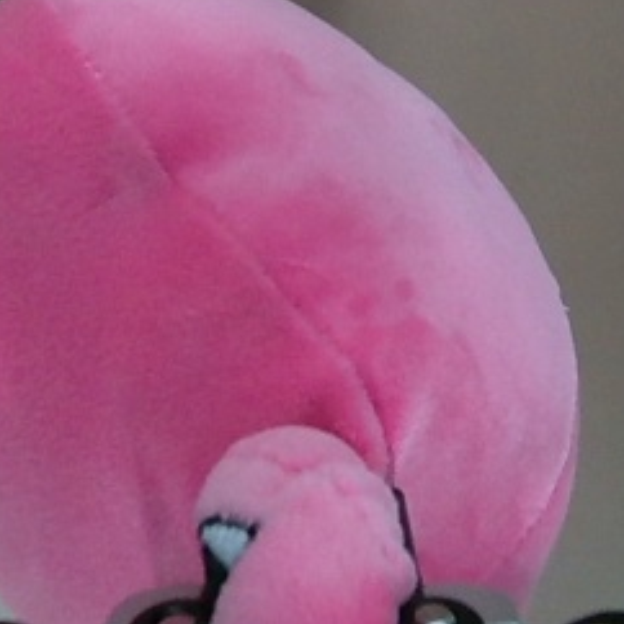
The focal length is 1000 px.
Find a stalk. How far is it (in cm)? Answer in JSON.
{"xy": [308, 586], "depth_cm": 11.0}
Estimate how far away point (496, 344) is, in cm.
16.3
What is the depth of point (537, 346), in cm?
17.0
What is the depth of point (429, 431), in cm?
15.4
